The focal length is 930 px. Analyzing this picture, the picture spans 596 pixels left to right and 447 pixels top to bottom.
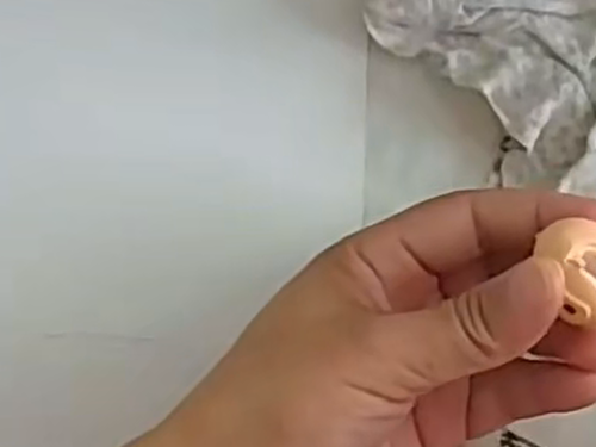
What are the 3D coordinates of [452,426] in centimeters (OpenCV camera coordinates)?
(4.9, 6.3, 28.5)

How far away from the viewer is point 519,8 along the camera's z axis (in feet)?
1.047

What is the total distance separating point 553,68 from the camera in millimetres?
312

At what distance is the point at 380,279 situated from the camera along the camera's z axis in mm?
275

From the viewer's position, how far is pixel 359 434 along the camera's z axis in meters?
0.245

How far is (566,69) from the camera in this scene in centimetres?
31.2

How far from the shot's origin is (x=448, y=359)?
244mm

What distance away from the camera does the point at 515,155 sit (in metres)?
0.317

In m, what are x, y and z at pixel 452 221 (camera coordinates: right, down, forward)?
(0.047, -0.001, 0.275)

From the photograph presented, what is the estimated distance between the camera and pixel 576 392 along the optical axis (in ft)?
0.858

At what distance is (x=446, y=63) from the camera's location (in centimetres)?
31.8
